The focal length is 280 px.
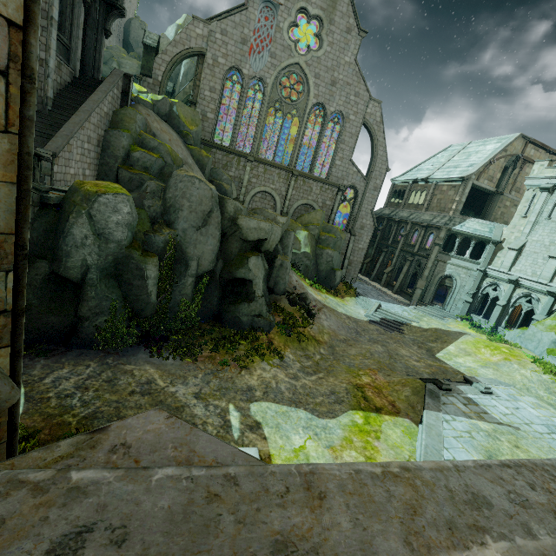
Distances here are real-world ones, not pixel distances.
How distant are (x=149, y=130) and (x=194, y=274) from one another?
38.0 feet

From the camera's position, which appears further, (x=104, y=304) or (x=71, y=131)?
(x=71, y=131)

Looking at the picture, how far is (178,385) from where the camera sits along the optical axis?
1154 centimetres

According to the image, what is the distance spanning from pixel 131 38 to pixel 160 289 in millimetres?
58010

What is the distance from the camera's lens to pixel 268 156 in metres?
68.0

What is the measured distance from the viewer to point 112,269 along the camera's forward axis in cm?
1205

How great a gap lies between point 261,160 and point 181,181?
16343 mm

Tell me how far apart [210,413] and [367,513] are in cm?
1001

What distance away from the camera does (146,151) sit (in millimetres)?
17594

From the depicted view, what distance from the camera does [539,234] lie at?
82.3 feet

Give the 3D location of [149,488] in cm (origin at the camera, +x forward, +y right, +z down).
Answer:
(147, -68, 112)

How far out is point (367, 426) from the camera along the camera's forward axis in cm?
1155

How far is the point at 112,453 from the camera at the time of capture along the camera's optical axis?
162cm

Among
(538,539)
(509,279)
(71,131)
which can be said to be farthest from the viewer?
(509,279)

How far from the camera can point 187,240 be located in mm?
14469

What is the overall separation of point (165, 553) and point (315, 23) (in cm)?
4068

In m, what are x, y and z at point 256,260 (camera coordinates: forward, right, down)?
(16.91, -1.29, -1.08)

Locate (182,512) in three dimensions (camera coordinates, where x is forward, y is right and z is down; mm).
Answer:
(1407, -482, 1190)

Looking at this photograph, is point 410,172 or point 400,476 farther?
point 410,172

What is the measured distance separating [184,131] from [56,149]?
13.4 m

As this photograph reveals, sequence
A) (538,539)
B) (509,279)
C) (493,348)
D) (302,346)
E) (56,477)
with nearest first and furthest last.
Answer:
(56,477) → (538,539) → (302,346) → (493,348) → (509,279)

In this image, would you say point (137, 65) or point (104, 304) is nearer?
point (104, 304)

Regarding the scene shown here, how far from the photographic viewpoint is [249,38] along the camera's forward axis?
83.3 ft
